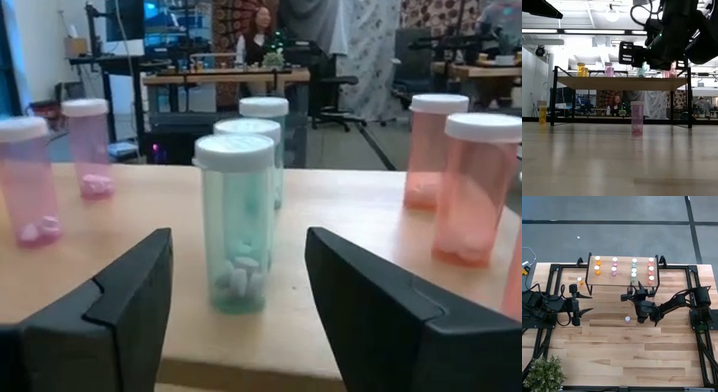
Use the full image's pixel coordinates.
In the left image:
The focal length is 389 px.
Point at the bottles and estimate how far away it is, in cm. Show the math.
Position in the image: (237, 232)
Edges: (233, 135), (238, 312)
Apparent size = √((238 - 233)² + (312 - 135)²) = 177 px
Physical size ≈ 6.5 cm
Depth = focal length · physical size / apparent size = 389 · 6.5 / 177 = 14.3 cm
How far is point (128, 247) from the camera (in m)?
0.194
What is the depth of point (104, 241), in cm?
20.0
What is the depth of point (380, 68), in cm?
469.5
